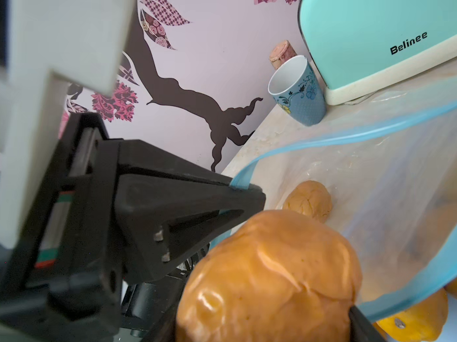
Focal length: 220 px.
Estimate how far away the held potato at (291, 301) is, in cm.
8.0
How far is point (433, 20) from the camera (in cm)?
27.8
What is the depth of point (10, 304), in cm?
6.8
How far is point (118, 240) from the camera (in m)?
0.096
